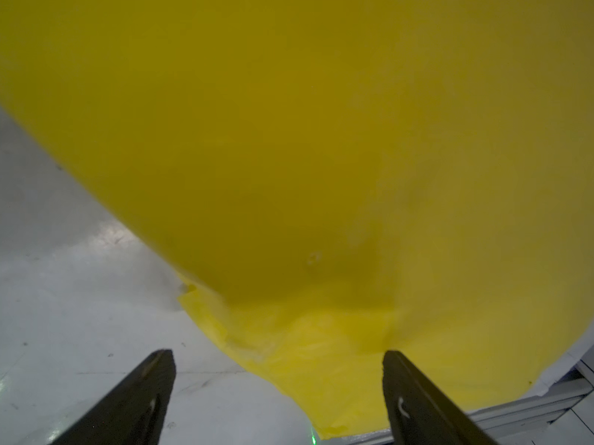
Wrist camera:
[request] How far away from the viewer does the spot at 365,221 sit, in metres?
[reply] 0.097m.
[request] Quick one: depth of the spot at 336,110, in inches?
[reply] 3.0in.
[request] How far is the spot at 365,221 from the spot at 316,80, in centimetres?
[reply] 4.9cm.
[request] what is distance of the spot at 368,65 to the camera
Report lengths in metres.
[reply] 0.072m.
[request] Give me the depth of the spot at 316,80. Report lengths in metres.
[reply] 0.071m.
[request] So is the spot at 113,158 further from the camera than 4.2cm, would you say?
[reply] Yes.
